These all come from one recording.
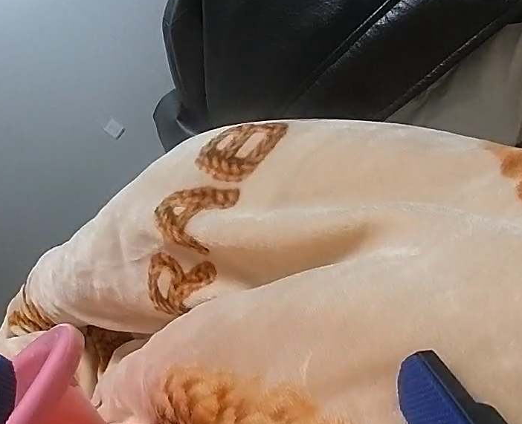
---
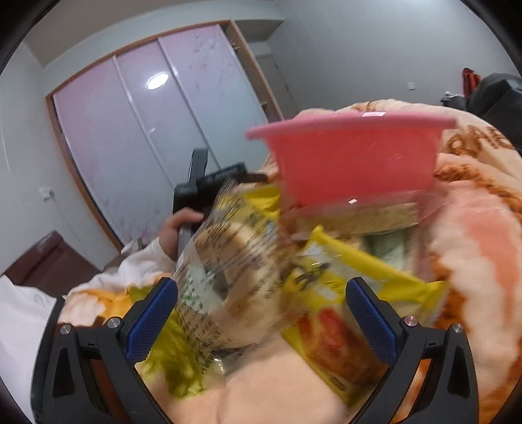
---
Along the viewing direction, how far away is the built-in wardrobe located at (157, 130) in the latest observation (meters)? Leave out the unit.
1.91
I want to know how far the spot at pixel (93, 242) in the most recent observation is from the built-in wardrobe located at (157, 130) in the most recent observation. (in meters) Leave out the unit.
1.48
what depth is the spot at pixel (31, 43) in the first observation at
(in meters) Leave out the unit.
2.74
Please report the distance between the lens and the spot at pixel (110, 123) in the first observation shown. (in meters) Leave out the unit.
3.03
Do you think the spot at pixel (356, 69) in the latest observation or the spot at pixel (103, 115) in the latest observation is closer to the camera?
spot at pixel (103, 115) in the latest observation
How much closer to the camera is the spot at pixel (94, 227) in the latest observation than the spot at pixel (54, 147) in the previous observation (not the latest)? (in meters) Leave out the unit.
1.32
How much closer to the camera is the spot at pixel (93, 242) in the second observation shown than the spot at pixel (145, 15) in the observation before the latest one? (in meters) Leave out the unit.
1.06
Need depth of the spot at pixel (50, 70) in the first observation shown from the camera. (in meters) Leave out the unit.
2.83
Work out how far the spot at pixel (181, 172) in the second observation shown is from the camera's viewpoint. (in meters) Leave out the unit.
2.18
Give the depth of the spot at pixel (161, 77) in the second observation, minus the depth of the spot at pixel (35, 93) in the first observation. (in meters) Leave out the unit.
-1.16
